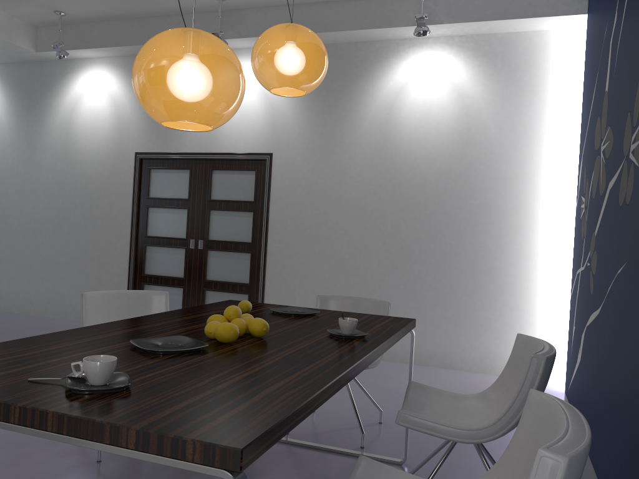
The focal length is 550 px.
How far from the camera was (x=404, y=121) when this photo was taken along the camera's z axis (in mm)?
5467

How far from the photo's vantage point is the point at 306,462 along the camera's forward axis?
292 centimetres

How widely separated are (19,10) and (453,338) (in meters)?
5.82

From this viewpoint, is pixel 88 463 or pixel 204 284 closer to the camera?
pixel 88 463

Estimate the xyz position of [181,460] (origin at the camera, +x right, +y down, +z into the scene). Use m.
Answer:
(-0.27, 0.44, 1.10)

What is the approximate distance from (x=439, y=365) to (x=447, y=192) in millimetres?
1669

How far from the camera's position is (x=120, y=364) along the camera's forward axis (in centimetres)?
164

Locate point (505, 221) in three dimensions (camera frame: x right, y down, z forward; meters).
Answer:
(1.73, -0.17, 5.14)

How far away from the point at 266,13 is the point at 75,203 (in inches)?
129

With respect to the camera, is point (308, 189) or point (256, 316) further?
point (308, 189)

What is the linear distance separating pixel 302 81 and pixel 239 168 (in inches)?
145

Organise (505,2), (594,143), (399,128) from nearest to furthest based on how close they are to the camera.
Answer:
1. (594,143)
2. (505,2)
3. (399,128)

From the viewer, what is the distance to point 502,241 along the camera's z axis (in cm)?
515

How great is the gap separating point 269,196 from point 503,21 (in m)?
2.81

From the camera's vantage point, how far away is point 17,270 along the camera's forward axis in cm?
706

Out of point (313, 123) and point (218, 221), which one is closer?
point (313, 123)

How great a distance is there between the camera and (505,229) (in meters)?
5.14

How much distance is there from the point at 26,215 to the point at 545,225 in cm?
611

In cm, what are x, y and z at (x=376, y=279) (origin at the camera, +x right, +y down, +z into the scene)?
(57, 40, 553)

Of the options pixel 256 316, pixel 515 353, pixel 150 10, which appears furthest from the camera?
pixel 150 10

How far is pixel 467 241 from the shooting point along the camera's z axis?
5253 millimetres

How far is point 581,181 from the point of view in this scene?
441 centimetres

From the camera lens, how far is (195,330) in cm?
226
